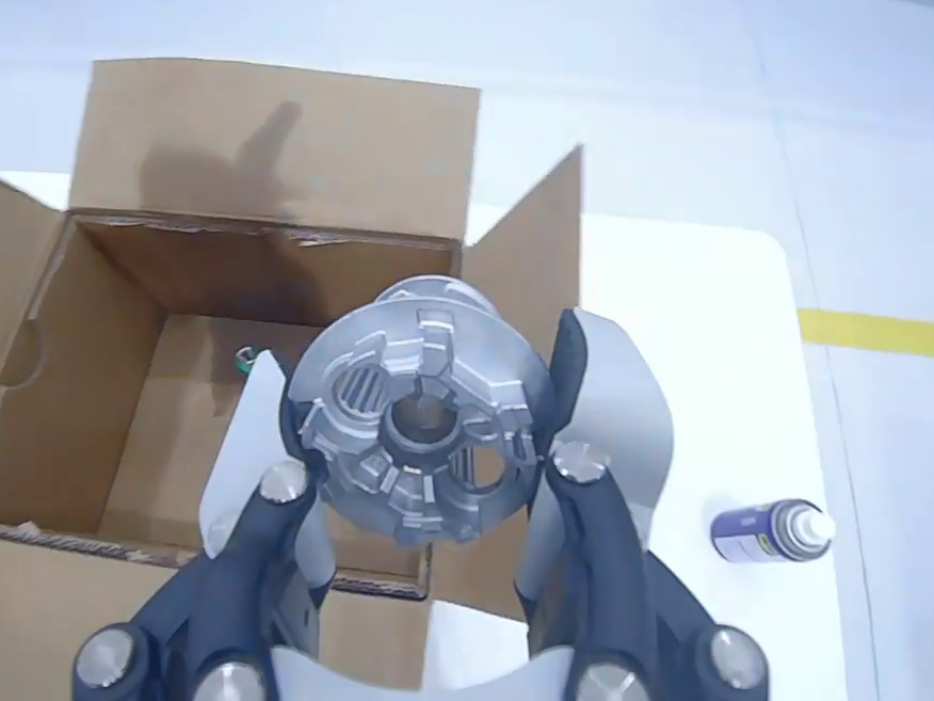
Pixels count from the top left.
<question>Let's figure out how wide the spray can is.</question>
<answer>4.4 cm or so.</answer>
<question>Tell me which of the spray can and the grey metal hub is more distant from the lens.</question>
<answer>That's the spray can.</answer>
